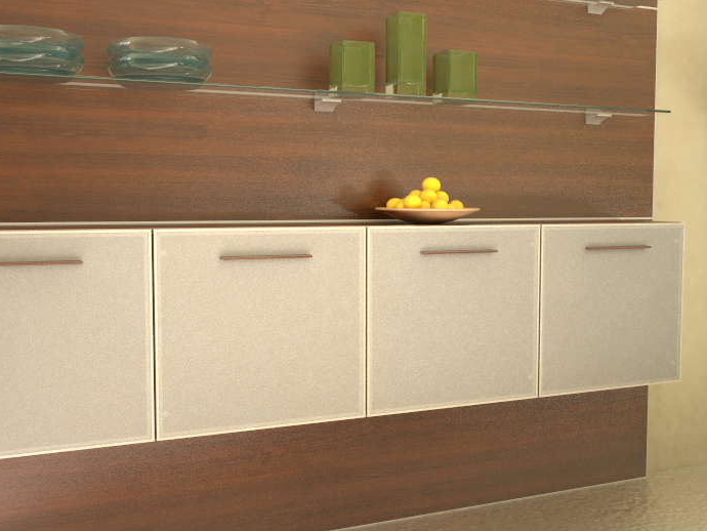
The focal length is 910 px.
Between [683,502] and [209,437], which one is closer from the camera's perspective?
[209,437]

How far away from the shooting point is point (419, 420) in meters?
3.17

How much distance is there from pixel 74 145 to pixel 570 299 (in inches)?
63.6

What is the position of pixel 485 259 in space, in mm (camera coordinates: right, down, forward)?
(413, -18, 2829)

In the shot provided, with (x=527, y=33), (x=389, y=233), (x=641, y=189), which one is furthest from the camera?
(x=641, y=189)

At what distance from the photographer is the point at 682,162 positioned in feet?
11.9

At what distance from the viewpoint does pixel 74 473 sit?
2.72 metres

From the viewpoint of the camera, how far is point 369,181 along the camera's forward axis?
9.94 ft

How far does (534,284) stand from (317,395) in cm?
80

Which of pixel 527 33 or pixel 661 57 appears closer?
pixel 527 33

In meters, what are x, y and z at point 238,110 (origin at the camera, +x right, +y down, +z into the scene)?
(-0.36, -0.48, 2.84)

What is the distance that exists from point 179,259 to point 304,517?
1.07 meters

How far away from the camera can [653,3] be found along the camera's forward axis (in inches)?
136

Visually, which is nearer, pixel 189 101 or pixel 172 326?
pixel 172 326

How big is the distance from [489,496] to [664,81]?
1.76 m

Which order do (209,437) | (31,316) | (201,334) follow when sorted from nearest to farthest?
1. (31,316)
2. (201,334)
3. (209,437)

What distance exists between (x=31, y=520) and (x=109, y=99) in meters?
1.24

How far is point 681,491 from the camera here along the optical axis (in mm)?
3423

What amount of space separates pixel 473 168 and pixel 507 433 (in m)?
0.98

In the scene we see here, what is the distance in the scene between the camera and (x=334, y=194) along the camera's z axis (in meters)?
2.98

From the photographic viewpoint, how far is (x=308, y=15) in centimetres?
291

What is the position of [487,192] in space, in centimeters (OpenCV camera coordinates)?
(48, -26, 321)

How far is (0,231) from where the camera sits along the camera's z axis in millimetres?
2283
